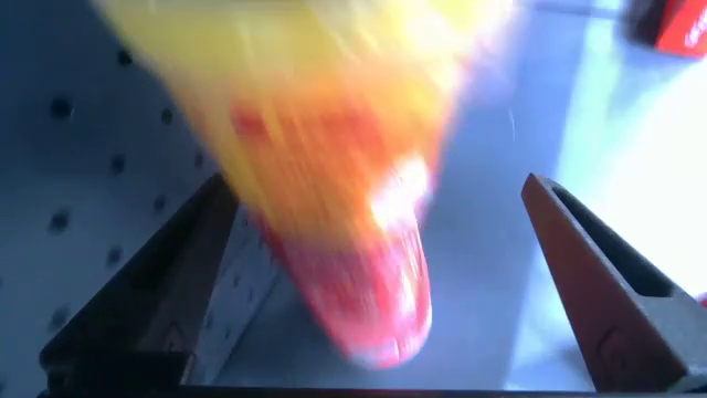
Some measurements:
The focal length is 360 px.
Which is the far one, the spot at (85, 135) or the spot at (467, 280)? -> The spot at (467, 280).
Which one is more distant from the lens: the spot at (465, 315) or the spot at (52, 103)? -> The spot at (465, 315).
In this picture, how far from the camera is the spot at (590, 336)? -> ~9.1 cm.
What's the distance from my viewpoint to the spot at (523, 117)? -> ~30.2 cm.
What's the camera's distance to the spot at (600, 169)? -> ~27.7 cm.
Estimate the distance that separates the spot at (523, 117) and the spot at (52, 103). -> ~30.7 cm.
